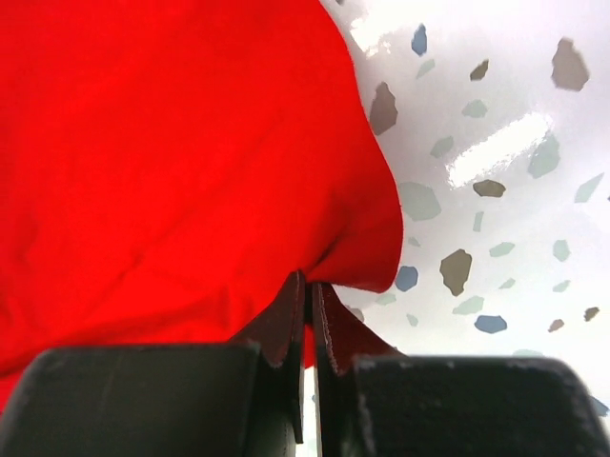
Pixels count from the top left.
From the viewpoint of this photo, the spot at pixel [486, 200] is 17.5 centimeters away.
The image puts the spot at pixel [487, 91] at a depth of 15.8 centimeters.
The z-distance from the camera to the spot at pixel [434, 378] is 3.2 centimeters.
Of the spot at pixel [416, 142] and the spot at pixel [89, 310], the camera is farther from the spot at pixel [89, 310].
Relative to the camera, the spot at pixel [209, 109] sits at a depth of 18.2 centimeters.
